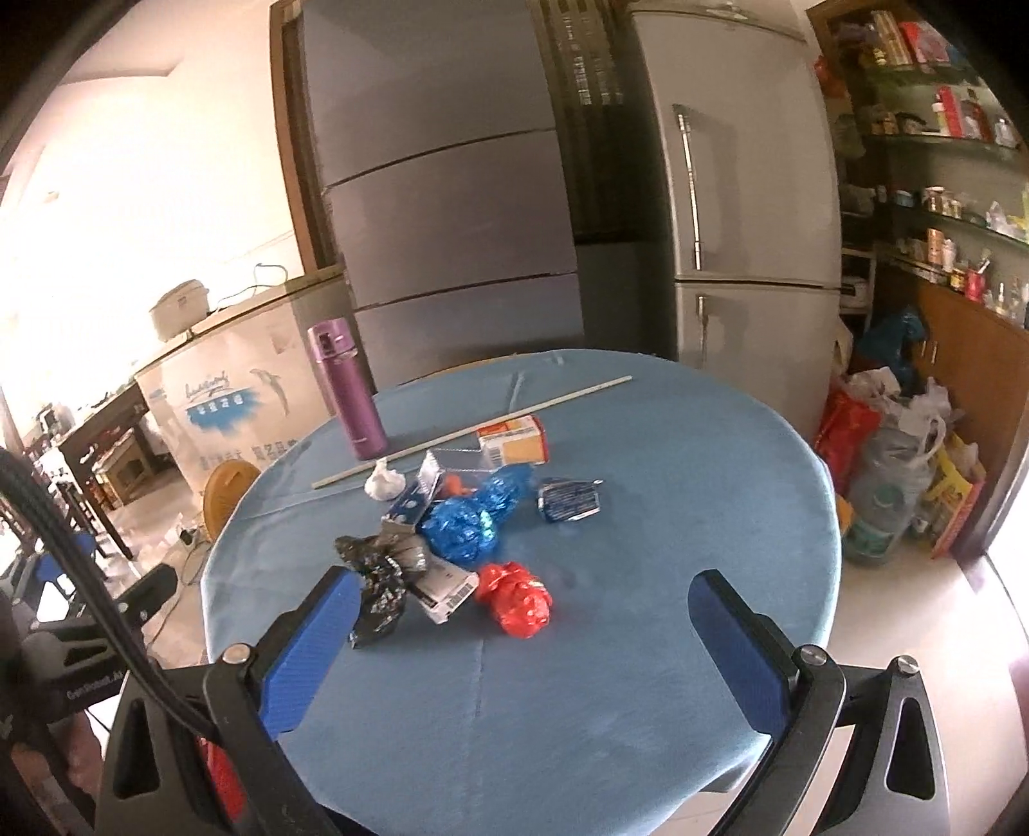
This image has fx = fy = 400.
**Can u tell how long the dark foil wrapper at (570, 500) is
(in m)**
It comes to about 0.069 metres.

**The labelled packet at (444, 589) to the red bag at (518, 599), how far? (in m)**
roughly 0.062 metres

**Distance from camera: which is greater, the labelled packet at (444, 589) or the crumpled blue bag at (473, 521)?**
The more distant is the crumpled blue bag.

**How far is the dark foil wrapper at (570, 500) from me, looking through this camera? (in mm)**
That's 413 millimetres.

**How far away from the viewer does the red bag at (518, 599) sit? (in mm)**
The red bag at (518, 599) sits about 290 millimetres away.

